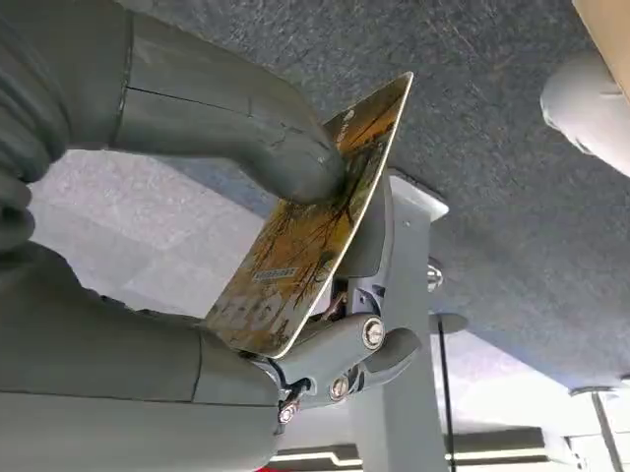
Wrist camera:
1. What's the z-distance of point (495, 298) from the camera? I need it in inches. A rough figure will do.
72 inches
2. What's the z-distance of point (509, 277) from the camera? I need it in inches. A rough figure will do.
66 inches
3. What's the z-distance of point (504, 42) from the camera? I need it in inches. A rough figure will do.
35 inches
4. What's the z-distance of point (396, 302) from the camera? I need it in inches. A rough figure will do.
44 inches
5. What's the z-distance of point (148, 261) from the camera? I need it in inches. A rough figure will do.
69 inches
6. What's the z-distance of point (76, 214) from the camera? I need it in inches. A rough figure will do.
59 inches
